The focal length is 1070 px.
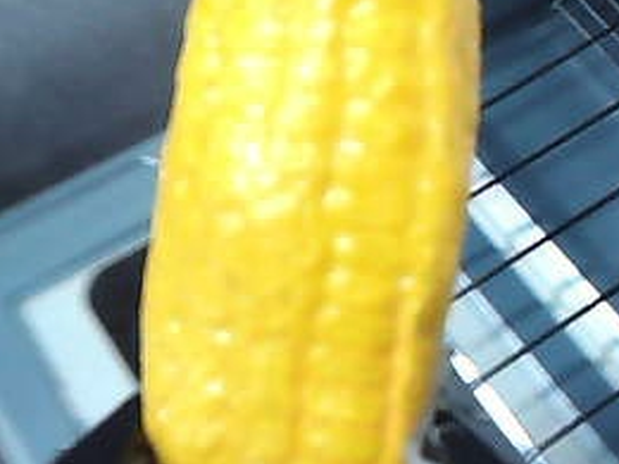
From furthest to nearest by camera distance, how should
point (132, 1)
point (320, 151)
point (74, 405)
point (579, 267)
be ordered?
1. point (132, 1)
2. point (579, 267)
3. point (74, 405)
4. point (320, 151)

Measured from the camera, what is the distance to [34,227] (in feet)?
1.27

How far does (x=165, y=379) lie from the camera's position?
0.373ft

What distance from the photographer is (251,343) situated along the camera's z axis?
0.11 m

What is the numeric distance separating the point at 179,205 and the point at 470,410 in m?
0.27

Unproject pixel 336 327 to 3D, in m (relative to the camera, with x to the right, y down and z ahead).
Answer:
(0.003, 0.010, 0.107)

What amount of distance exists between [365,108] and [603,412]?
28.5cm

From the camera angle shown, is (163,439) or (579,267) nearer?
(163,439)

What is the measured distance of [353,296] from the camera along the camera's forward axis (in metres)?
0.11

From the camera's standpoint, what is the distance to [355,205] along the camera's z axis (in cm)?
10.5

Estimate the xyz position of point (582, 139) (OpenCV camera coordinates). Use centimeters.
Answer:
(10.2, -3.5, 40.5)

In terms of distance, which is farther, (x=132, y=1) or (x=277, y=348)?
(x=132, y=1)

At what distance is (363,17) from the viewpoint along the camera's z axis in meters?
0.10

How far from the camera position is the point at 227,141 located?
10.7 centimetres

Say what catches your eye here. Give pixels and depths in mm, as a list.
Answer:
- corn [310, 243]: 105 mm

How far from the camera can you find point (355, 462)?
0.360 feet

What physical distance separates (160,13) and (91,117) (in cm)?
5.9
